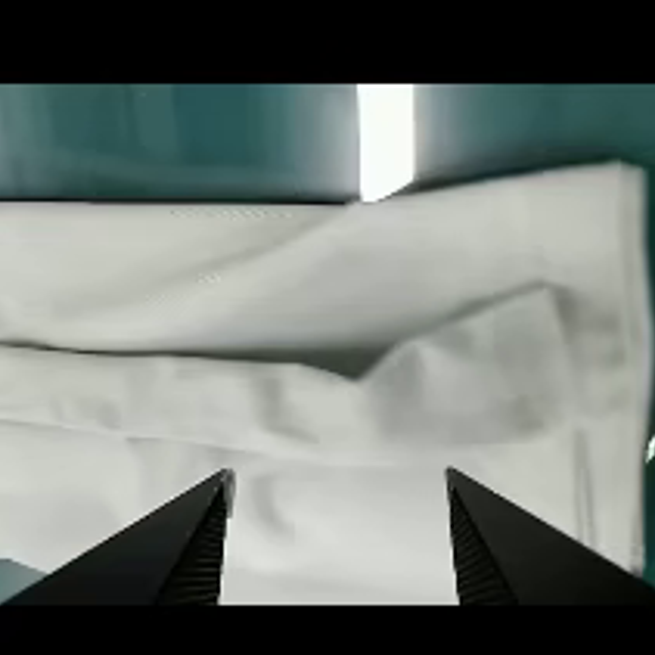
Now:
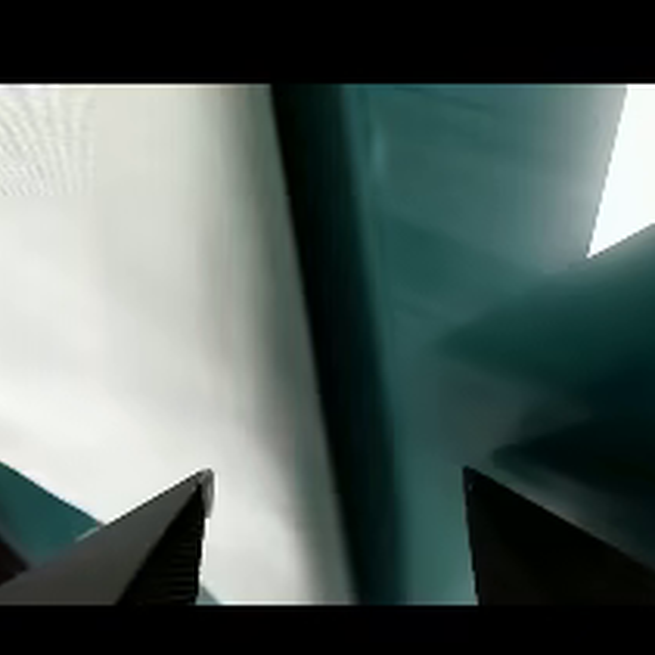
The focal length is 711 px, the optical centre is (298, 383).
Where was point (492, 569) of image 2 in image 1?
on the gripper
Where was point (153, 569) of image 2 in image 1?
on the gripper
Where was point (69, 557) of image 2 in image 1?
on the gripper
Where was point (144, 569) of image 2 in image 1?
on the gripper
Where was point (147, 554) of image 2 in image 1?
on the gripper
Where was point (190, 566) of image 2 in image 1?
on the gripper
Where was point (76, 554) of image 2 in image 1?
on the gripper
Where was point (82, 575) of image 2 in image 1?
on the gripper
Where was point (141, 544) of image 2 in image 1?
on the gripper
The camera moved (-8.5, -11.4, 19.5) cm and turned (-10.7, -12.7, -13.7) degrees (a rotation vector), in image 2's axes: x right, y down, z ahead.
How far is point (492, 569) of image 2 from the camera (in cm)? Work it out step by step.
In image 1: it moves with the camera, so can't triangulate
Estimated depth ≈ 14.4 cm
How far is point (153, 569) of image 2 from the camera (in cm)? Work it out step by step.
In image 1: it moves with the camera, so can't triangulate
Estimated depth ≈ 12.7 cm
